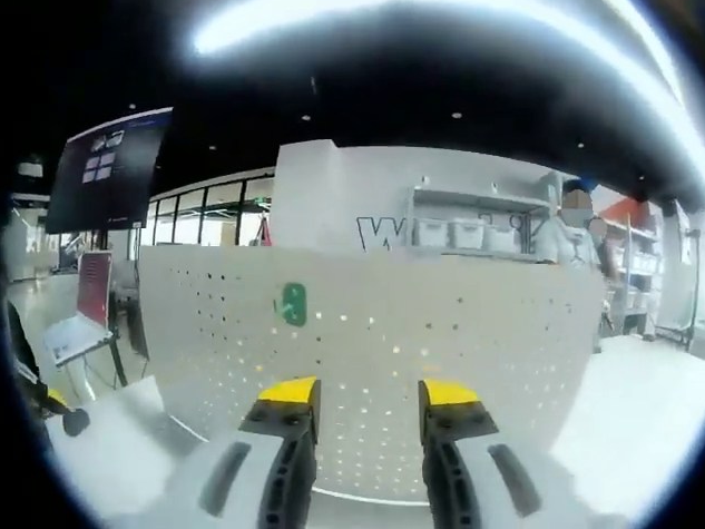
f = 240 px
- How far back from the lens is the point at (454, 422) in m? Digits only.
= 0.063
- Which is closest to the camera between the point at (336, 76) and the point at (508, 190)?
= point at (336, 76)
- please estimate depth for the point at (451, 180)
(Unit: m) Digits only.
= 2.481
- What's the z-distance of the point at (307, 320) from the camera in m? Digits only.
= 0.225
